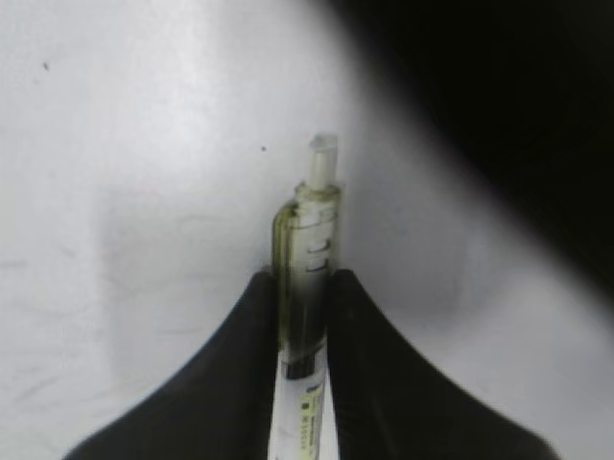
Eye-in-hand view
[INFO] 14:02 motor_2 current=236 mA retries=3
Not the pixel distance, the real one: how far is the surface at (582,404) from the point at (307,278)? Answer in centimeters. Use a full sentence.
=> Measured in 3D, the distance from the surface at (582,404) to the point at (307,278) is 8.5 cm.
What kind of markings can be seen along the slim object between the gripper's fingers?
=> Short dark lines, like graduations
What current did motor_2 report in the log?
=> The log reports a current of 236 mA for motor_2.
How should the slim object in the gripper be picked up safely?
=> Grip it gently around the middle of its body and keep clear of its narrow tip.
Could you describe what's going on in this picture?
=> Two dark gripper fingers are closed around or hovering over a slim, partly clear object that looks like a syringe. It lies over a pale surface with a few small dark specks. A large, blurry black shape fills the upper right corner.
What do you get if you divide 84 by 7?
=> Dividing 84 by 7 gives 12.
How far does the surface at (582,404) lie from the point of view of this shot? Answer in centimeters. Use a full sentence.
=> The distance between the lens and the surface at (582,404) is 12.8 cm.
